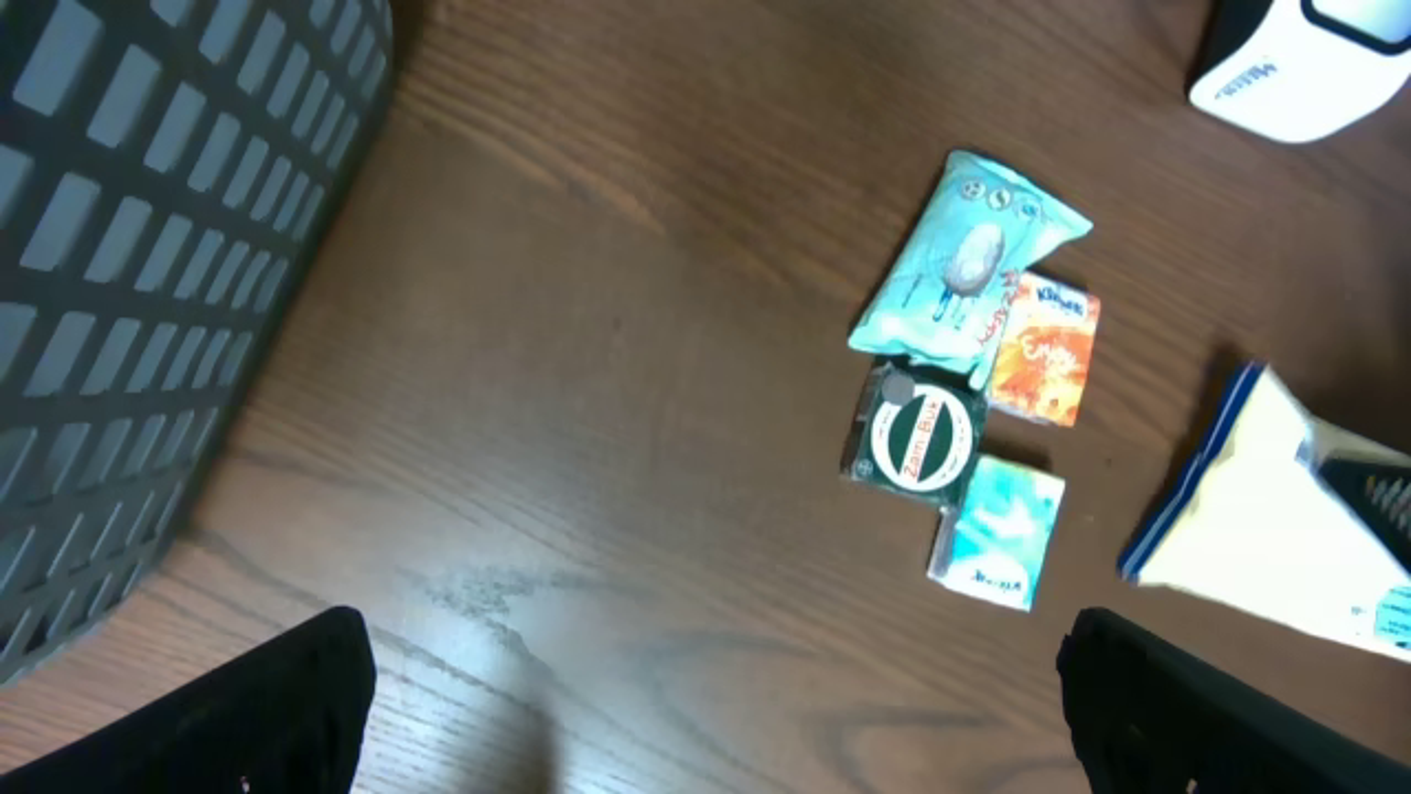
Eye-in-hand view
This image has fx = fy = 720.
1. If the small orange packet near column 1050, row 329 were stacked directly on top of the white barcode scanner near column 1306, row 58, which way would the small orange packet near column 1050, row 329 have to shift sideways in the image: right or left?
right
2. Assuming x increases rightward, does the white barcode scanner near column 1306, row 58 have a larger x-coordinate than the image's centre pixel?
yes
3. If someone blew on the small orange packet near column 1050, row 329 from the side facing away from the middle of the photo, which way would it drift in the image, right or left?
left
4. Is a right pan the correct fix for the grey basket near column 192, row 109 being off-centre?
no
